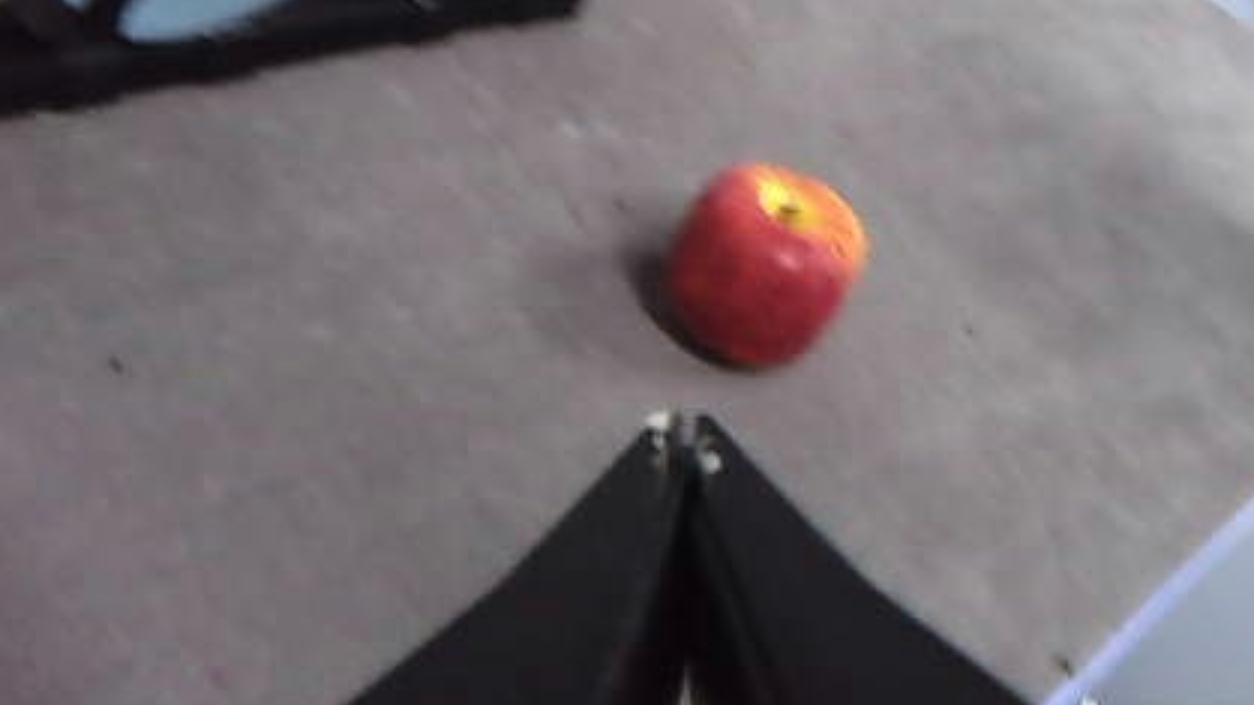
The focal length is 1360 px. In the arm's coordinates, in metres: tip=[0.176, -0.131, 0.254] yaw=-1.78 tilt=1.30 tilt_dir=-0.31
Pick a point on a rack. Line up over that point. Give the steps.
Rack: at (43, 52)
Spot straight below the gripper: below the picture
Gap right in the picture ≈ -0.161 m
Gap up in the picture ≈ 0.326 m
Picture right, in the arm's axes = (cos(yaw), sin(yaw)) = (cos(-1.78), sin(-1.78)) = (-0.208, -0.978)
Picture up, in the arm's axes = (-sin(yaw), cos(yaw)) = (0.978, -0.208)
Move = gap right × picture right + gap up × picture up = -0.161 × (-0.208, -0.978) + 0.326 × (0.978, -0.208) = (0.352, 0.090) m
Target = tip + move = (0.176, -0.131) + (0.352, 0.090) = (0.528, -0.041) m
Length of the move = √(0.352² + 0.090²) = 0.363 m
Lined up before moving (within 0.02 m)? 0.363 ≥ 0.02, so no
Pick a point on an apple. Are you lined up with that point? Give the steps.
Apple: at (769, 247)
Spot straight below the gripper: below the picture
Gap right in the picture ≈ 0.101 m
Gap up in the picture ≈ 0.289 m
Picture right, in the arm's axes = (cos(yaw), sin(yaw)) = (cos(-1.78), sin(-1.78)) = (-0.208, -0.978)
Picture up, in the arm's axes = (-sin(yaw), cos(yaw)) = (0.978, -0.208)
Move = gap right × picture right + gap up × picture up = 0.101 × (-0.208, -0.978) + 0.289 × (0.978, -0.208) = (0.262, -0.159) m
Target = tip + move = (0.176, -0.131) + (0.262, -0.159) = (0.438, -0.290) m
Length of the move = √(0.262² + (-0.159)²) = 0.306 m
Lined up (within 0.02 m)? 0.306 ≥ 0.02, so no
